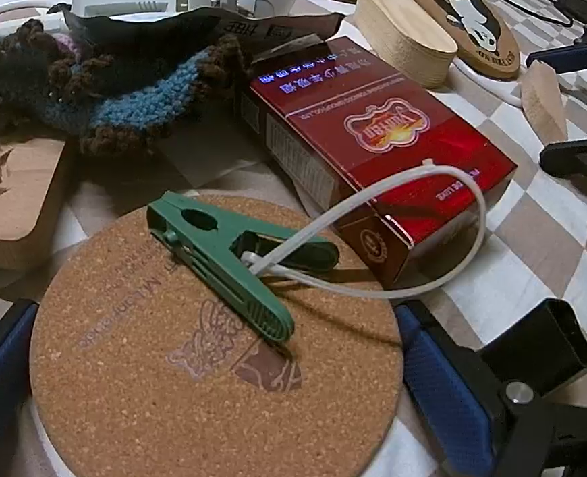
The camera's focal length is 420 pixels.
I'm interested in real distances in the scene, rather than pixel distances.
Euclidean pixel 105,438–pixel 254,223 = 6.5 cm
distance pixel 172,63 to pixel 225,195 = 4.4 cm
depth to pixel 121,379 = 8.5 cm
sensor-to-pixel 172,63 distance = 11.3 cm
lens-to-pixel 254,223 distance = 10.8 cm
line length pixel 121,379 to pixel 349,411 = 5.3 cm
range to pixel 225,195 = 12.5 cm
